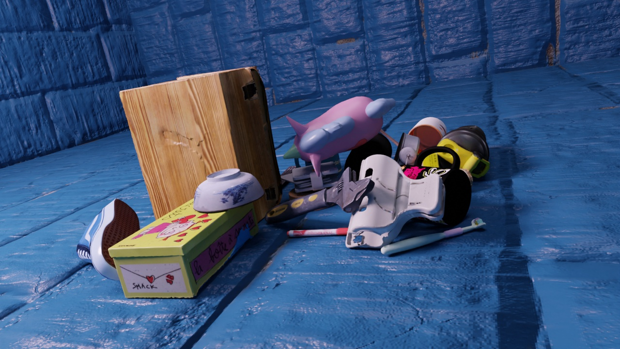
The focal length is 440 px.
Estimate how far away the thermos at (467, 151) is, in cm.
88.8
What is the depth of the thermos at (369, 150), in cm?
91.0
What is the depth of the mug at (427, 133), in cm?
104.3
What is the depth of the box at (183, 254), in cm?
67.6
